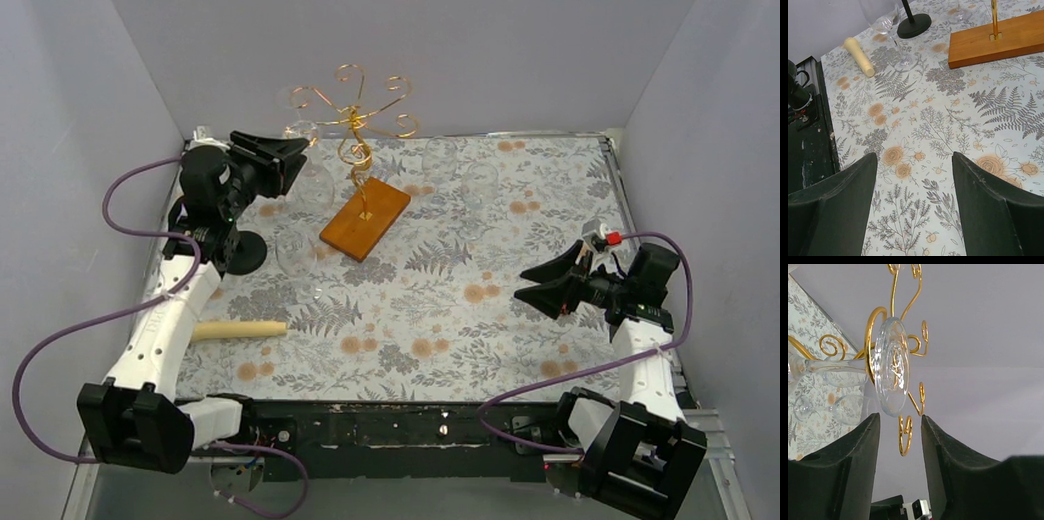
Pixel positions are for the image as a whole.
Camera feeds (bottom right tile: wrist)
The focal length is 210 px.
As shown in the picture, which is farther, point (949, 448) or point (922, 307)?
point (922, 307)

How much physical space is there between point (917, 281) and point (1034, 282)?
0.914 ft

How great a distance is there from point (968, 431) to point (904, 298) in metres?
0.55

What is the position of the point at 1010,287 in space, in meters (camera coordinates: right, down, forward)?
(0.233, -0.259, 0.530)

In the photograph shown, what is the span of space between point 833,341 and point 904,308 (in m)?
0.26

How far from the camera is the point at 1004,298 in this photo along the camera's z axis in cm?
56.4

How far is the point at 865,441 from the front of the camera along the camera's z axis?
9.2cm

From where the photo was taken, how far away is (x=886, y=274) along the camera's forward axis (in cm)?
50.6

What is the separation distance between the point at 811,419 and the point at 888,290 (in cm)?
41.1

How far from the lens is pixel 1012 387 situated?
2.899ft

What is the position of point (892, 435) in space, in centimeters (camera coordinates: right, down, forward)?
(-10.1, 19.0, 89.7)

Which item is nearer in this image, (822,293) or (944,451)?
(944,451)

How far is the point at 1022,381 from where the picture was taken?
890 mm

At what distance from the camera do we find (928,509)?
0.55 meters

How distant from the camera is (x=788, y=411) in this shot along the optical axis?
1.588 ft

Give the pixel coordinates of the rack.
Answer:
(867, 336)

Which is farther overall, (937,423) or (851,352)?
(937,423)

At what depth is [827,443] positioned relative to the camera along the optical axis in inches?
25.42
